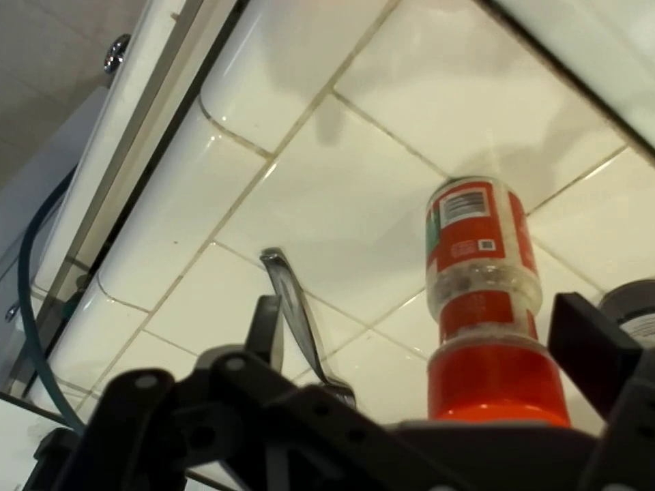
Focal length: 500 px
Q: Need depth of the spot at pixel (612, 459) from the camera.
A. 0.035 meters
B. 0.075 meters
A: B
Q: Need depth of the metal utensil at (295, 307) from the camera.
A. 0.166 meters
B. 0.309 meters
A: B
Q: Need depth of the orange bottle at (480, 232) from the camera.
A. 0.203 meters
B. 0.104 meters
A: A
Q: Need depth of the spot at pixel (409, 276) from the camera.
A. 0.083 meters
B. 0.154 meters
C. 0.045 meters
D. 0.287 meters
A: D
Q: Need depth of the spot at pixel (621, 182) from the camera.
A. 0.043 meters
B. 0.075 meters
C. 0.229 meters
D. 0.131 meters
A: C
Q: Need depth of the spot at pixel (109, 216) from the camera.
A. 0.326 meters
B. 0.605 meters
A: A
